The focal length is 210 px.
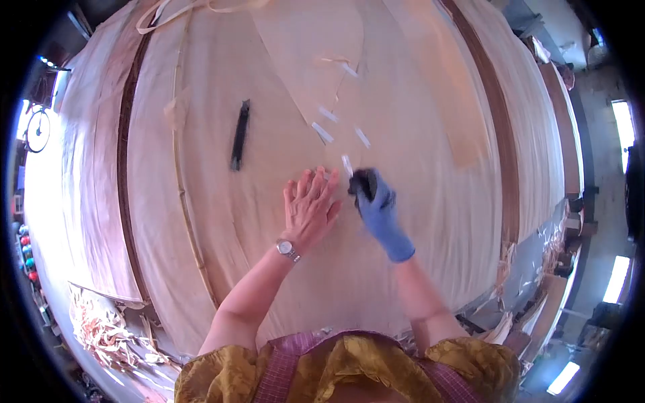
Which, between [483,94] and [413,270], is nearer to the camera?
[413,270]

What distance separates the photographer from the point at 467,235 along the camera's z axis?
0.549 metres

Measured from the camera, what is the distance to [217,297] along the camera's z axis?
395 mm

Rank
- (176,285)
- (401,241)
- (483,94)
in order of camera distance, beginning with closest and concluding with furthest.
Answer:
1. (401,241)
2. (176,285)
3. (483,94)

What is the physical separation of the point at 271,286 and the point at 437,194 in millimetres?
476

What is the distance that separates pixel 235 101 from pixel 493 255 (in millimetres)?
1016

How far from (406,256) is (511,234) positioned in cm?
138.1

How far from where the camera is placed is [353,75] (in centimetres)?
46.6

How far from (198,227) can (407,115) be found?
592 mm

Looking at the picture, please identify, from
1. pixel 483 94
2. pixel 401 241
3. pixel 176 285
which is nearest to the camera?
pixel 401 241

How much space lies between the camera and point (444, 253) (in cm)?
53.1

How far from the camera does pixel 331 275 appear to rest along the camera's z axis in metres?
0.464

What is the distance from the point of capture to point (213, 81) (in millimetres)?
396

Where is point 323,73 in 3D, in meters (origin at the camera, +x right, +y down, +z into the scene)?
(-0.008, -0.298, 0.451)

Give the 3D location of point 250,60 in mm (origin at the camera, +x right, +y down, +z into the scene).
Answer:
(-191, -333, 412)

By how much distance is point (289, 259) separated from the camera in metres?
0.375

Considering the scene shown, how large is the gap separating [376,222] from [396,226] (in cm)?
3.8

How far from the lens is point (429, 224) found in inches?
20.10

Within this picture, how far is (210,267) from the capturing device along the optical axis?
396 mm

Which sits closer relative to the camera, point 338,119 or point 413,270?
point 413,270

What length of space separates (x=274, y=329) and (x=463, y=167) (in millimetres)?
719

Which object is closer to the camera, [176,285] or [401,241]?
[401,241]

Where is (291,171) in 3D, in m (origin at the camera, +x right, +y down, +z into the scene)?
(-0.076, -0.047, 0.444)
